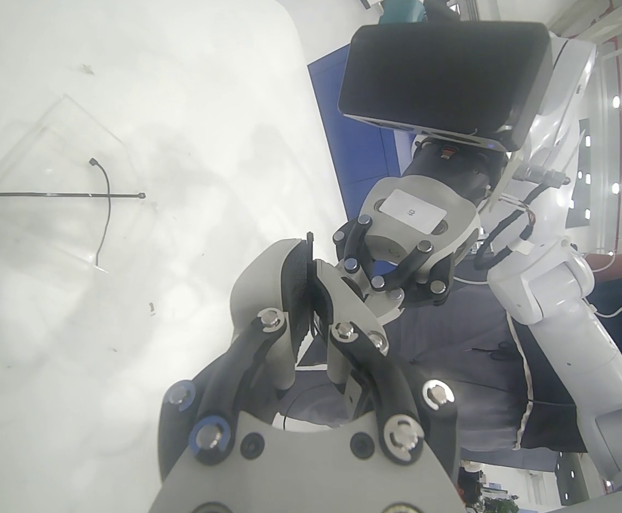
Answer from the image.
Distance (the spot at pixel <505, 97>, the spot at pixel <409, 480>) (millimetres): 98
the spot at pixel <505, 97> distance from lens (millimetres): 69
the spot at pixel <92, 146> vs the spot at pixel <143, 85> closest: spot at pixel <92, 146>
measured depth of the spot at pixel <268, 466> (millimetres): 53
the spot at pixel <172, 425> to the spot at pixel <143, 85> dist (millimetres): 310
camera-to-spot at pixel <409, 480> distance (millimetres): 50
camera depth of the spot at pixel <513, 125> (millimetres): 70
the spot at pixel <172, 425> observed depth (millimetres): 65
